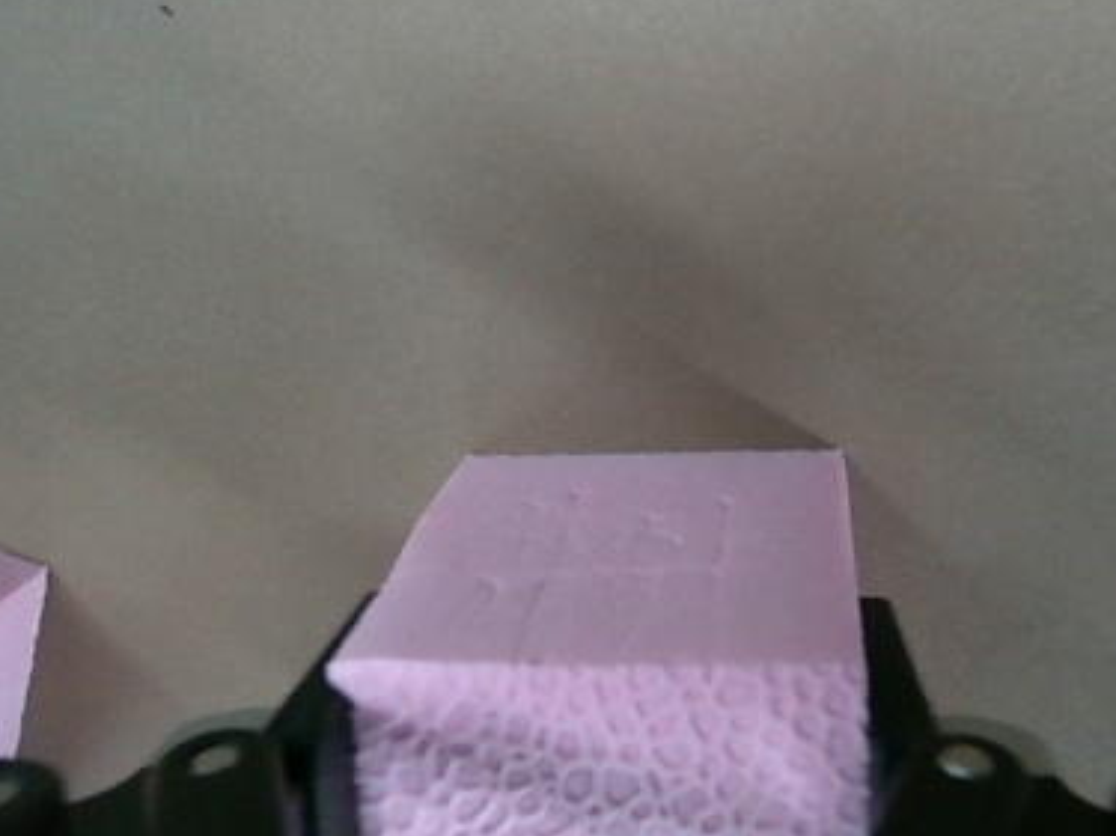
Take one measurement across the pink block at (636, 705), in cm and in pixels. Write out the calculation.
Physical size ~ 5.7 cm
Edges: (359, 712), (865, 700)
Size in the image = sqrt((865 - 359)**2 + (712 - 700)**2) = 506 px
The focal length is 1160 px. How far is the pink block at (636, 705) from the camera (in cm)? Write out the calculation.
Depth = focal length * physical size / size in the image = 1160 * 5.7 / 506 = 13.1 cm
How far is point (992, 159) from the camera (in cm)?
16.8
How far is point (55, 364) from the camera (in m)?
0.188
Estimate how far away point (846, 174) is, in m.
0.171
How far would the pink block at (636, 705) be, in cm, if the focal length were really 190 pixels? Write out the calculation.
Depth = focal length * physical size / size in the image = 190 * 5.7 / 506 = 2.1 cm
